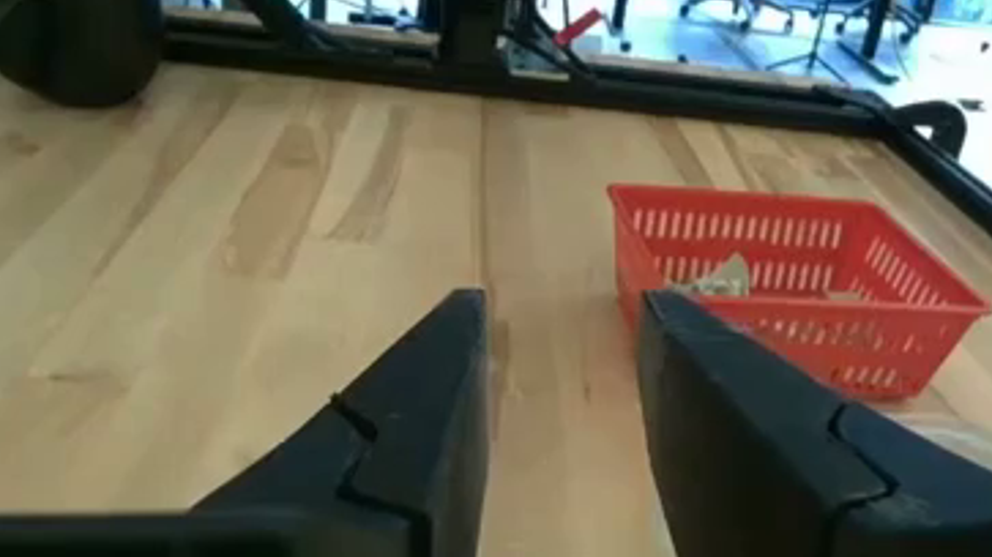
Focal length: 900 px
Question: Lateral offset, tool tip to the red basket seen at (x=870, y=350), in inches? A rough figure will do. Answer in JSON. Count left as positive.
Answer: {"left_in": -6}

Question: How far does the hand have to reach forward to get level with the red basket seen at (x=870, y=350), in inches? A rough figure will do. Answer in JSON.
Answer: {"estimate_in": 9}

